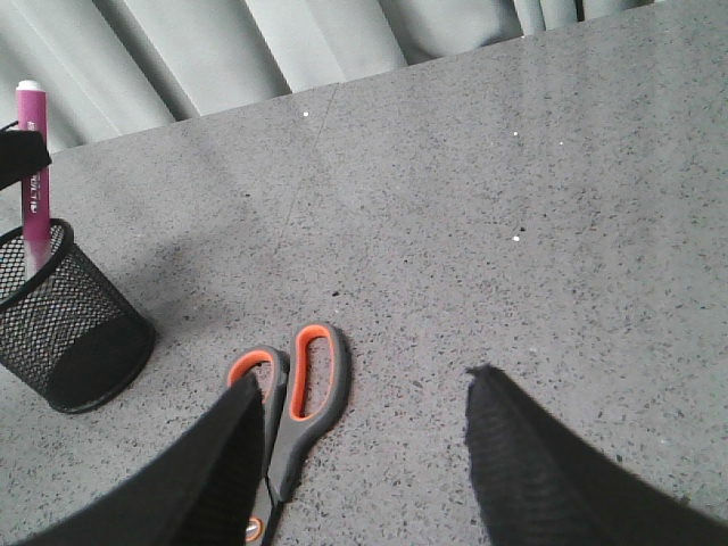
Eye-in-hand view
[request] If a scanner bar swept this photo starting at its right side, which would it pass over sooner, the magenta pen located at (29,93) or the scissors located at (291,432)?
(a) the scissors
(b) the magenta pen
[reply] a
[request] In image pixels, stepping by dx = x of the magenta pen located at (29,93) minus x of the scissors located at (291,432) moves you which way, right or left?
(a) left
(b) right
[reply] a
